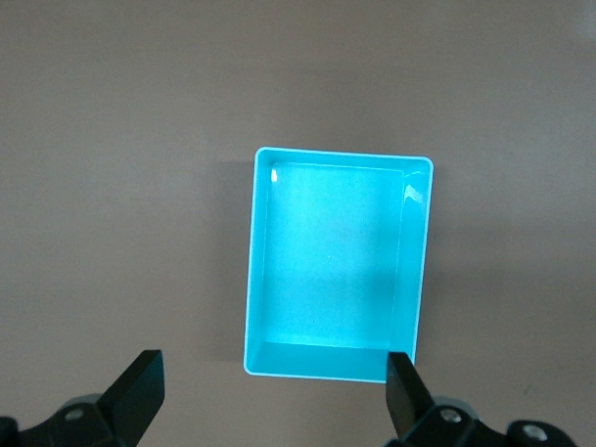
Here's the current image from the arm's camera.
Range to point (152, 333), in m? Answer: 0.636 m
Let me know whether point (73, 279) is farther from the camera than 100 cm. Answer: No
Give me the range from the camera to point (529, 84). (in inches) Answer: 23.8 in
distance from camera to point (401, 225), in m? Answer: 0.619 m
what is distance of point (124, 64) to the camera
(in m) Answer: 0.608 m
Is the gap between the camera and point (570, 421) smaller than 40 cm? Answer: No
